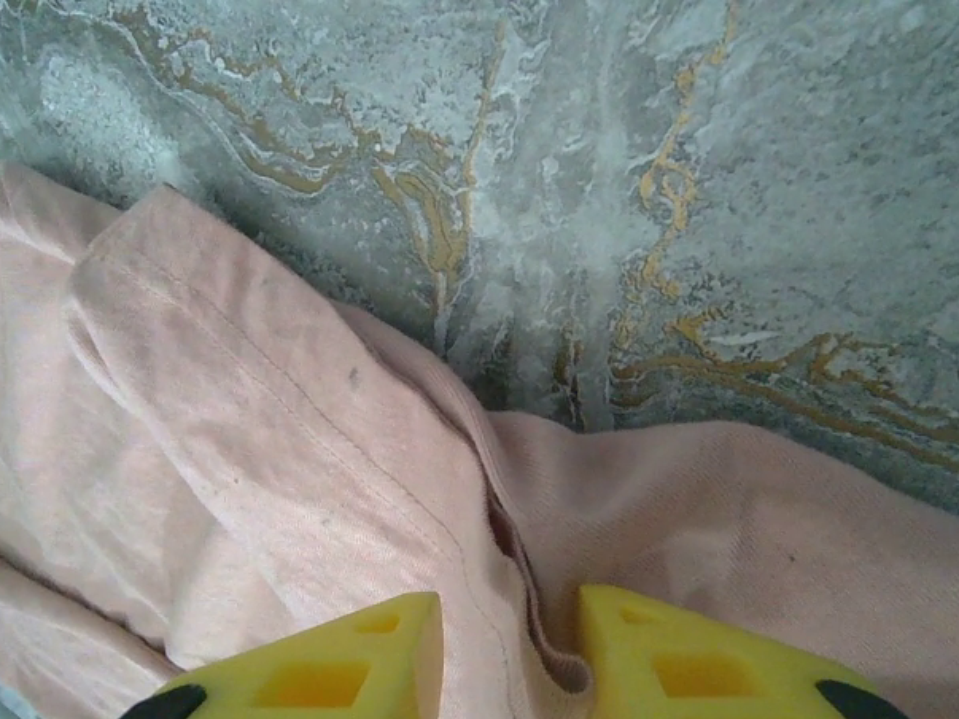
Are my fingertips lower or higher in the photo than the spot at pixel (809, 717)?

higher

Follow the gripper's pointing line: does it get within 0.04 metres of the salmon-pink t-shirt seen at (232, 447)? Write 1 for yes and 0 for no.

0

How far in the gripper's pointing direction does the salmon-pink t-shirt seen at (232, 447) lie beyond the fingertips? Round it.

0.06 metres

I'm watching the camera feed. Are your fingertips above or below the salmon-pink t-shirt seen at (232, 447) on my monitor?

below

